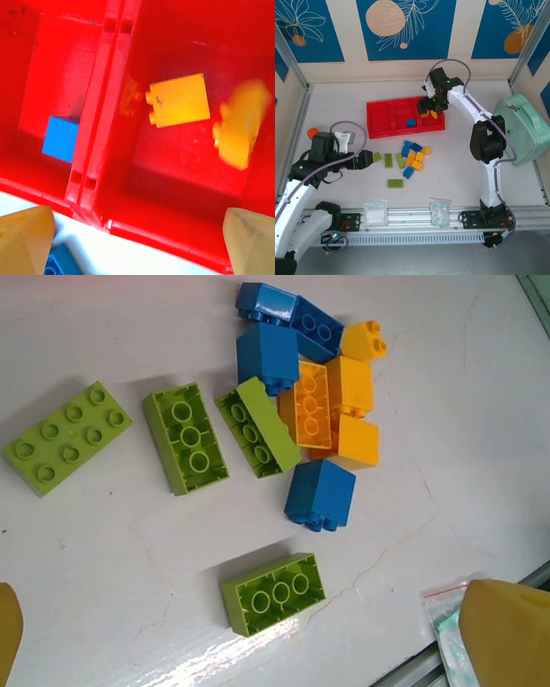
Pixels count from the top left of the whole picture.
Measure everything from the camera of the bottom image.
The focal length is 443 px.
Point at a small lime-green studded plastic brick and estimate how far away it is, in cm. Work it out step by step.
Location: (273, 592)
Opposite edges: (227, 612), (319, 575)
Size in the image = √((319 − 227)² + (612 − 575)²) = 99 px
Physical size ≈ 6.6 cm
Depth = focal length × physical size ÷ size in the image = 443 × 6.6 ÷ 99 = 29.5 cm
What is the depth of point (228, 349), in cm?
31.9
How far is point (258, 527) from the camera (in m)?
0.30
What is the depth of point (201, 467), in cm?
26.7
